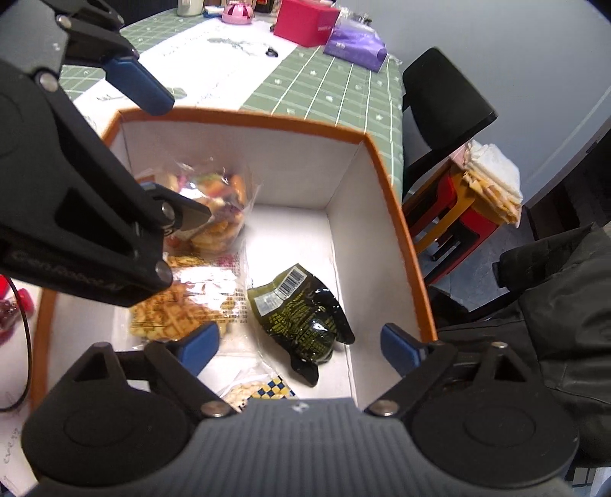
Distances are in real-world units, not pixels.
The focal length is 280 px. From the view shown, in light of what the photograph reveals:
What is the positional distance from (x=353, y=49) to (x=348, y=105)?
26.0 cm

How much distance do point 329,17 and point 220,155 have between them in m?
0.629

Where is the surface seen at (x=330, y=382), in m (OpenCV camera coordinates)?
(0.024, 0.108, 0.232)

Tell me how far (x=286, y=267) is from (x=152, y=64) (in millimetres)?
493

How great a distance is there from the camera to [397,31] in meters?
0.710

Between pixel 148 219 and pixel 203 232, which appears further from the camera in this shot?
pixel 203 232

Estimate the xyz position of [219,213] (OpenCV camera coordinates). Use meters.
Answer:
(-0.066, -0.035, 0.217)

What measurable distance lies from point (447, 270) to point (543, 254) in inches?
23.67

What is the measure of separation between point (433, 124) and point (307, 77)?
0.301 metres

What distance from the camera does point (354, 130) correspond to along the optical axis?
22.6cm

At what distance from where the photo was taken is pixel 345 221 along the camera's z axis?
0.271 metres

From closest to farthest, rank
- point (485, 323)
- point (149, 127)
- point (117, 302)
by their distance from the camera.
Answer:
point (117, 302) → point (149, 127) → point (485, 323)

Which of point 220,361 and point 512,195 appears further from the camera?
point 512,195

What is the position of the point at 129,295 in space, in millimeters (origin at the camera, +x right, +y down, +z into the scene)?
(-50, 11, 72)

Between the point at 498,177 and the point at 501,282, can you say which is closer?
the point at 501,282

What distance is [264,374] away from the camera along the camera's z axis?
0.218 metres

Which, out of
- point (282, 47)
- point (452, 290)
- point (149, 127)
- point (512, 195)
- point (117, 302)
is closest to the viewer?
point (117, 302)

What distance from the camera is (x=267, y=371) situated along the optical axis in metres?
0.222

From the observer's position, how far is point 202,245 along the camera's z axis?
0.771 feet

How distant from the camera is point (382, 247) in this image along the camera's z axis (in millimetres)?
205

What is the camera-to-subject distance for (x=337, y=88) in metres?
0.497

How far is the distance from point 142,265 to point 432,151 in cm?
65.6

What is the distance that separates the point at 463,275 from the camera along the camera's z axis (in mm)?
1395
